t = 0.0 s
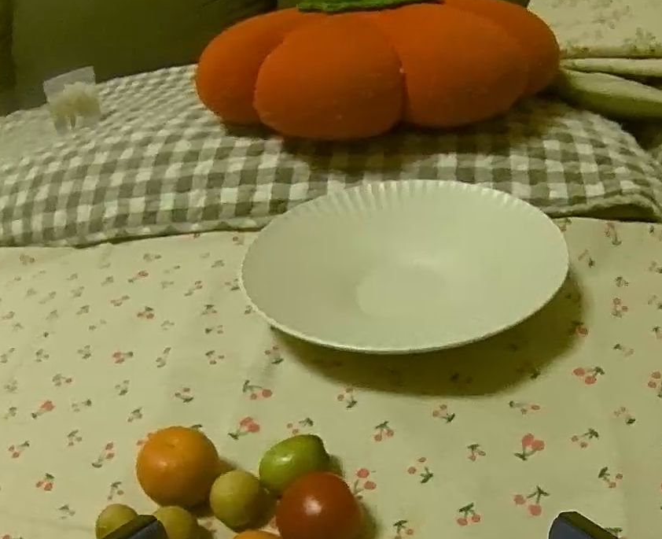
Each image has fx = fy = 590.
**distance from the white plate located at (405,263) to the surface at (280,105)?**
around 173 millimetres

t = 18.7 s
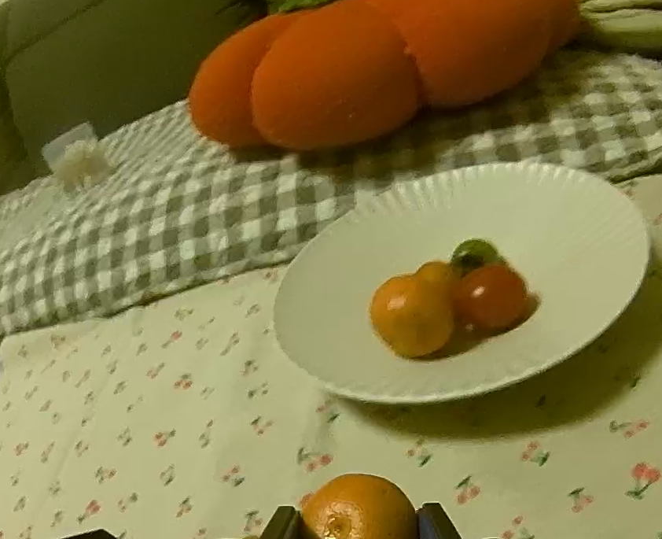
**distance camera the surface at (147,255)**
around 495 millimetres

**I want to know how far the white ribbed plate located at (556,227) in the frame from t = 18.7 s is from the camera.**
around 335 millimetres

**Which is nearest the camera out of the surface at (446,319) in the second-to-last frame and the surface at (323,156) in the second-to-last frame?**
the surface at (446,319) in the second-to-last frame

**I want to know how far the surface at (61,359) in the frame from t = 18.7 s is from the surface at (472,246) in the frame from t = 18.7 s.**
around 376 millimetres

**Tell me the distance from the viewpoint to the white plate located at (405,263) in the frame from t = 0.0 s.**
around 429 millimetres

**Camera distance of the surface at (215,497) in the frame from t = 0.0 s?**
around 256 millimetres

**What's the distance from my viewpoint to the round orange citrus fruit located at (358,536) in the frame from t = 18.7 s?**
around 120 millimetres

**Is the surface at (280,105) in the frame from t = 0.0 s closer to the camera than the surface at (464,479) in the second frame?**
no

